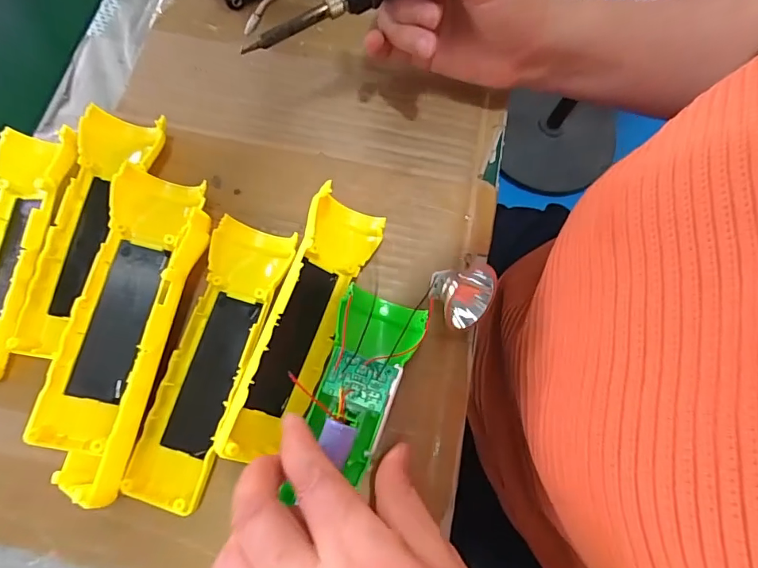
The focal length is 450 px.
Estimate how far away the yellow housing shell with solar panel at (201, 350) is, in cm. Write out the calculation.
Edges: (259, 230), (156, 508)
True span: about 17.7 cm
Span in the image = sqrt((259 - 156)^2 + (508 - 230)^2) = 296 px
Depth = focal length * true span / span in the image = 450 * 17.7 / 296 = 26.9 cm
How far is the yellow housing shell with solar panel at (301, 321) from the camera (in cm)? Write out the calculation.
Edges: (349, 207), (242, 463)
True span: about 16.7 cm
Span in the image = sqrt((349 - 242)^2 + (463 - 207)^2) = 277 px
Depth = focal length * true span / span in the image = 450 * 16.7 / 277 = 27.1 cm
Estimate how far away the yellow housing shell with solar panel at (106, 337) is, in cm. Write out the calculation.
Edges: (180, 184), (69, 499)
True span: about 19.8 cm
Span in the image = sqrt((180 - 69)^2 + (499 - 184)^2) = 334 px
Depth = focal length * true span / span in the image = 450 * 19.8 / 334 = 26.7 cm
